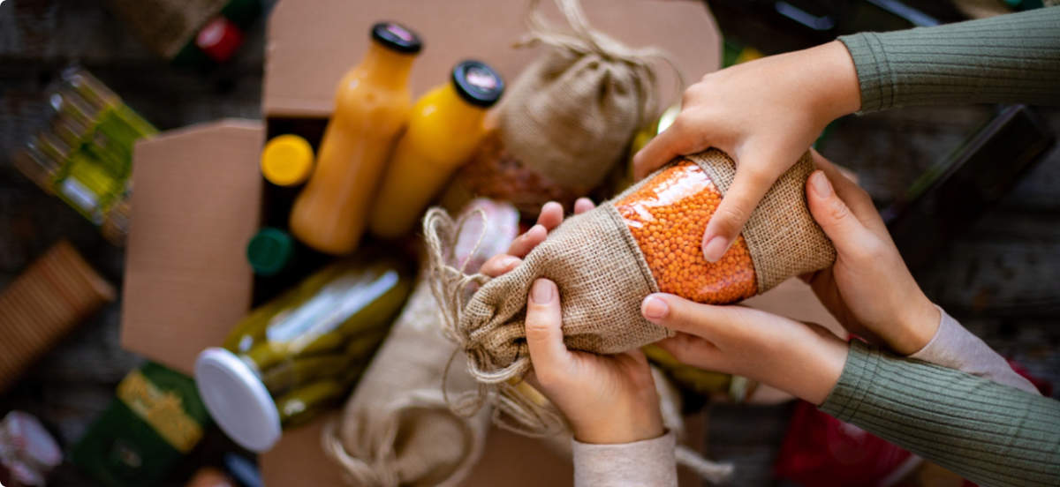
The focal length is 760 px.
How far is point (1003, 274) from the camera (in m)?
0.792
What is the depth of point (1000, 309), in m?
0.793
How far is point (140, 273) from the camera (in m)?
0.627
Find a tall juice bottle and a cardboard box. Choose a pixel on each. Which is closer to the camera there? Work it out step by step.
Tall juice bottle: pixel (357, 143), depth ≈ 54.4 cm
Cardboard box: pixel (191, 238), depth ≈ 62.0 cm
Depths: 54.4 < 62.0
Answer: tall juice bottle
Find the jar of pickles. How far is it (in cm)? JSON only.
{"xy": [301, 348], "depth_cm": 55.2}
